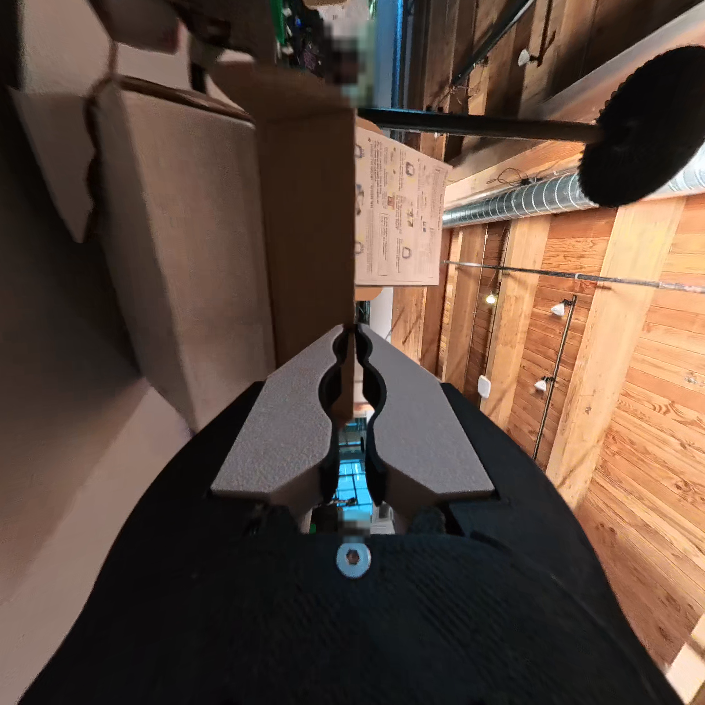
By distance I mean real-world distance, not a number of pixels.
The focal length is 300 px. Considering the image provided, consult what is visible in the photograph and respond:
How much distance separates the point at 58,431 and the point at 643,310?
10.545ft

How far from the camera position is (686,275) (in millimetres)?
2029

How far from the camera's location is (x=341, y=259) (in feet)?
0.45

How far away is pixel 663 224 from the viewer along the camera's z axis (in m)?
2.06

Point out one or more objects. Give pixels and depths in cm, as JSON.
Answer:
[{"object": "wooden wall", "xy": [610, 381], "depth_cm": 248.7}, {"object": "pole", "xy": [644, 129], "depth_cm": 90.0}, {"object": "lid", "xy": [309, 228], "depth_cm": 14.0}]

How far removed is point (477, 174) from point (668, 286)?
260.2 centimetres

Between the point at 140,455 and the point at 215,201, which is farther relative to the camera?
the point at 140,455

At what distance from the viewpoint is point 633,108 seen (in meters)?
0.93

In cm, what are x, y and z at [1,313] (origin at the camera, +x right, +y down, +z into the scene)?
(-14.8, -1.6, 12.4)

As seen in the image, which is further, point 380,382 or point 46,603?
point 46,603

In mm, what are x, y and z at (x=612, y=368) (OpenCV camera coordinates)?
(2150, 132, 2444)

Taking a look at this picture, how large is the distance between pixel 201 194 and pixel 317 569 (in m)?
0.14

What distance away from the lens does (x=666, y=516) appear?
2.24 meters

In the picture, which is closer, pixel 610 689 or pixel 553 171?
pixel 610 689

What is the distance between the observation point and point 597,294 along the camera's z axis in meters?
2.32

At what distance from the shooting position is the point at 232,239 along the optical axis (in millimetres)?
139

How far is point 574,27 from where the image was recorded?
274.1 cm

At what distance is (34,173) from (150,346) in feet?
0.31
